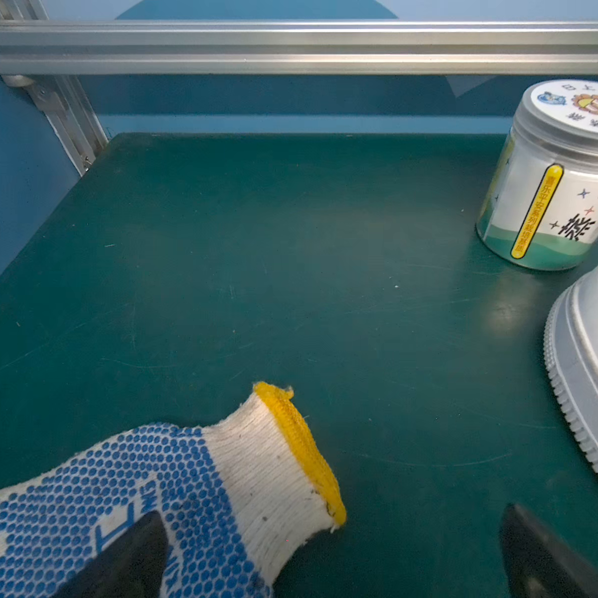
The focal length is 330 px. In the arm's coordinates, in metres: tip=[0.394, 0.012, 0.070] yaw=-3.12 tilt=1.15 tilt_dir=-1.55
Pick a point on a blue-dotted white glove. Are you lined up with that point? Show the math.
Blue-dotted white glove: at (238, 482)
Where the gripper would land if lowered vertically: (328, 550)
Offset right in the image ≈ -0.041 m
Offset up in the image ≈ 0.023 m
Image right, in the arm's axes = (cos(yaw), sin(yaw)) = (cos(-3.12), sin(-3.12)) = (-1.000, -0.022)
Image up, in the arm's axes = (-sin(yaw), cos(yaw)) = (0.022, -1.000)
Move = offset right · image right + offset up · image up = -0.041 · (-1.000, -0.022) + 0.023 · (0.022, -1.000) = (0.042, -0.022) m
New position = tip + move = (0.394, 0.012) + (0.042, -0.022) = (0.436, -0.010) m
Length of the move = √(0.042² + (-0.022)²) = 0.047 m
Lined up (within 0.02 m)? 0.047 ≥ 0.02, so no
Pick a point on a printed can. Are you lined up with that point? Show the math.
Printed can: at (590, 135)
Where the gripper would land if lowered vertically: (328, 550)
Offset right in the image ≈ 0.136 m
Offset up in the image ≈ 0.159 m
Image right, in the arm's axes = (cos(yaw), sin(yaw)) = (cos(-3.12), sin(-3.12)) = (-1.000, -0.022)
Image up, in the arm's axes = (-sin(yaw), cos(yaw)) = (0.022, -1.000)
Move = offset right · image right + offset up · image up = 0.136 · (-1.000, -0.022) + 0.159 · (0.022, -1.000) = (-0.133, -0.162) m
New position = tip + move = (0.394, 0.012) + (-0.133, -0.162) = (0.261, -0.150) m
Length of the move = √((-0.133)² + (-0.162)²) = 0.210 m
Lined up (within 0.02 m)? 0.210 ≥ 0.02, so no
